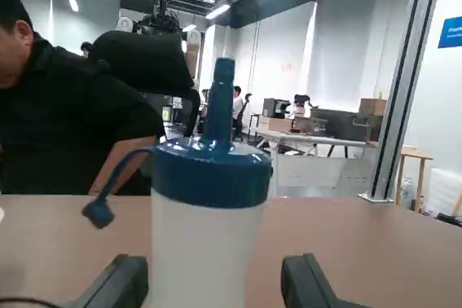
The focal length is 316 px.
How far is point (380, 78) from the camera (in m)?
4.287
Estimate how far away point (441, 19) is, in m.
3.279
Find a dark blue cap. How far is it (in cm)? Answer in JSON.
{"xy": [212, 169], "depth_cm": 12.0}
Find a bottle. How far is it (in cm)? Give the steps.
Location: (201, 280)
Edge pixels: (151, 203), (262, 212)
Span in pixels = √((262 − 151)² + (212 − 203)²) = 111 px
Actual span ≈ 4.8 cm
Depth = focal length × actual span / span in pixels = 316 × 4.8 / 111 = 13.7 cm
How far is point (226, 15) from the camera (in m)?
6.335
